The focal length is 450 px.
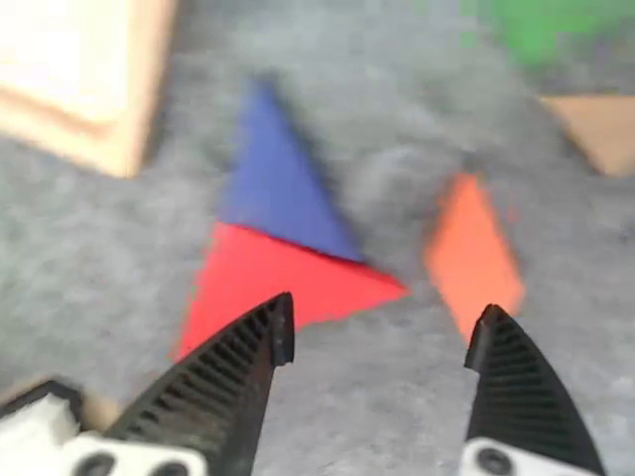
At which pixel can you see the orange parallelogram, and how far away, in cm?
[473,253], 16.7 cm

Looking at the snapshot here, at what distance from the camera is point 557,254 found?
6.58 inches

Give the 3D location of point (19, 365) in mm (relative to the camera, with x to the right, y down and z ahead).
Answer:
(-138, 57, 201)

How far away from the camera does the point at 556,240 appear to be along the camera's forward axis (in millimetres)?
165

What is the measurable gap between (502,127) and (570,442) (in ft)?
0.334

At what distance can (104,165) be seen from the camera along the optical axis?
0.149 metres

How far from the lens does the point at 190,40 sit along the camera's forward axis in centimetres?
14.0

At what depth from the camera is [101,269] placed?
177 millimetres

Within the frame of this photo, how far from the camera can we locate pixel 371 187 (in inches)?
6.24

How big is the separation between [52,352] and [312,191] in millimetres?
140

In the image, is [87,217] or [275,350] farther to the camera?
[87,217]

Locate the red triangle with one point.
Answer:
(289,283)

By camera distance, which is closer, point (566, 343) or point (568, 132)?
point (568, 132)

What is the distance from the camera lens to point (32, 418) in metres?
0.200

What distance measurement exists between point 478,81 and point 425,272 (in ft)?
0.230

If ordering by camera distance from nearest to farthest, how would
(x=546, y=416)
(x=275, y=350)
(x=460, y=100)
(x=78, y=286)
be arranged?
(x=546, y=416) < (x=275, y=350) < (x=460, y=100) < (x=78, y=286)

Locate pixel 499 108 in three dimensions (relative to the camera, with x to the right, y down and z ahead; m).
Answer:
(0.056, -0.042, 0.146)

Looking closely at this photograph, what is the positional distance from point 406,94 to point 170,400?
0.113 meters

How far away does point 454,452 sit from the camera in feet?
0.712

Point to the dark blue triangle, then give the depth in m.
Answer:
(273, 169), 0.151 m
